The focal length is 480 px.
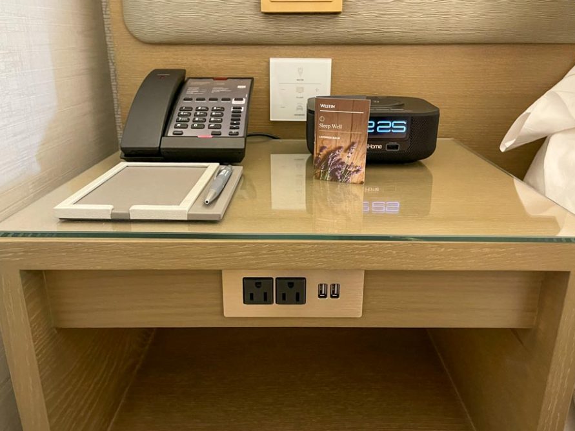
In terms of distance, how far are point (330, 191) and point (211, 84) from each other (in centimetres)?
31

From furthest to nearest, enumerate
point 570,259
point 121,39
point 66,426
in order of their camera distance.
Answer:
point 121,39 → point 66,426 → point 570,259

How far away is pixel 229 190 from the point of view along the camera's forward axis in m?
0.57

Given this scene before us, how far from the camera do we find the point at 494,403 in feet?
2.18

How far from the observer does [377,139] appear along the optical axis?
70cm

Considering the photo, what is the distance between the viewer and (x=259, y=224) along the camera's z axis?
0.49m

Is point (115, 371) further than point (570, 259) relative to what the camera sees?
Yes

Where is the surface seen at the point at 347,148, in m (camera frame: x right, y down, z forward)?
(0.08, -0.09, 0.62)

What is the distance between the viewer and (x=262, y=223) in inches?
19.6

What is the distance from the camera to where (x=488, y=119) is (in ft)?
3.03

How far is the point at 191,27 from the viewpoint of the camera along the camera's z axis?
2.78ft

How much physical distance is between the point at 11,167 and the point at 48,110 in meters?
0.14

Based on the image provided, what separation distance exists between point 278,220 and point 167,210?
0.38 ft

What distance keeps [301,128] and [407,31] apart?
0.84ft

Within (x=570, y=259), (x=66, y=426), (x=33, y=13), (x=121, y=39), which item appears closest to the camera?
(x=570, y=259)

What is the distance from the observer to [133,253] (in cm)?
47

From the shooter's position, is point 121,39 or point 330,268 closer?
point 330,268

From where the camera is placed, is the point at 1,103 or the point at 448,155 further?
the point at 448,155

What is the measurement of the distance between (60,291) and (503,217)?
0.49 metres

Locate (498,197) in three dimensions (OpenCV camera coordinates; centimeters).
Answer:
(25, -2, 58)

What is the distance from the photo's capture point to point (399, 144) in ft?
2.31

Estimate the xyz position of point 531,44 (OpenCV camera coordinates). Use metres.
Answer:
(0.44, -0.31, 0.88)

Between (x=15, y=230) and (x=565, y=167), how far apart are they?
2.32 ft
